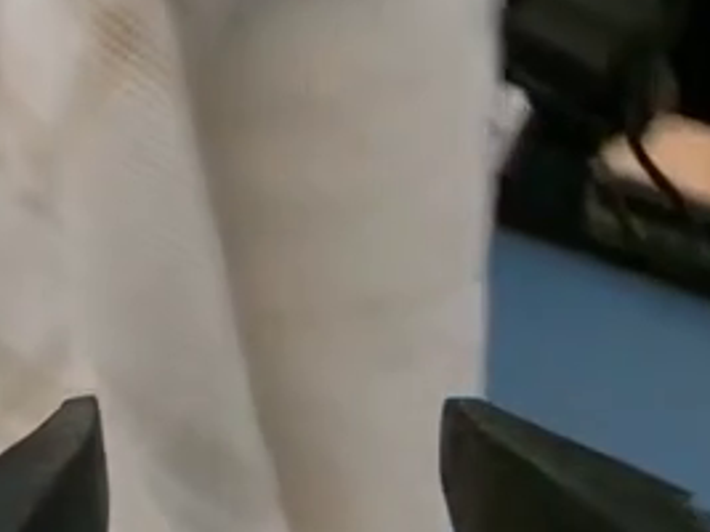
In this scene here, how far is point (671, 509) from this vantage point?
8.0 centimetres

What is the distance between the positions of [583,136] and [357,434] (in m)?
0.421

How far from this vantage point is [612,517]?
3.02 inches

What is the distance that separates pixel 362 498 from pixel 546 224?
441 millimetres

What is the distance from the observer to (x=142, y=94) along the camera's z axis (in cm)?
12.9

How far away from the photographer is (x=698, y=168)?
66.2 centimetres

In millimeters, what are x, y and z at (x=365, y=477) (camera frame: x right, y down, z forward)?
(1, 41, 167)

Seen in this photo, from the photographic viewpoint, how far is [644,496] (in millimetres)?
83

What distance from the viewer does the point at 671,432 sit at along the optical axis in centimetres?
49.6

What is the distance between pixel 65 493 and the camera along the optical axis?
8.0cm

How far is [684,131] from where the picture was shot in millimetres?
695

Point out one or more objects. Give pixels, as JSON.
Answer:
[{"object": "towel", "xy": [187, 214]}]

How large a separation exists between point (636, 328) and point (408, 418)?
41.1 centimetres

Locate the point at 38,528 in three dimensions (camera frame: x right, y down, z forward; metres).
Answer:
(-0.028, 0.023, 0.072)
